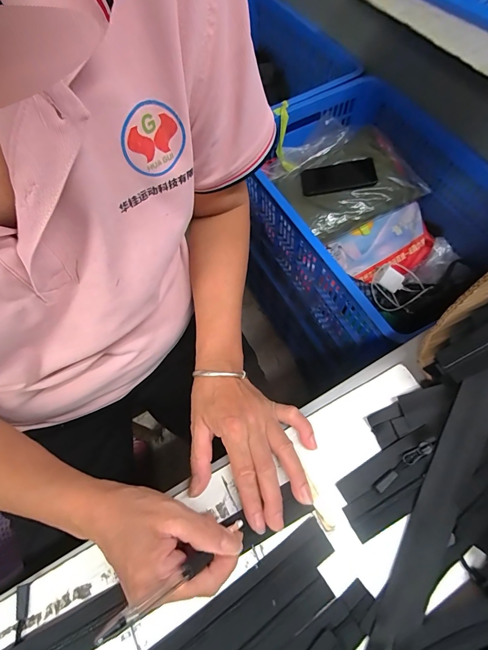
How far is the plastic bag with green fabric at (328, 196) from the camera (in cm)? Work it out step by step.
Endpoints: (322, 119), (395, 210)
Actual size: about 29.3 cm
Size in pixels = sqrt((395 - 322)^2 + (210 - 119)^2) = 117 px
Focal length: about 330 px
Depth = focal length * actual size / size in pixels = 330 * 29.3 / 117 = 82.6 cm
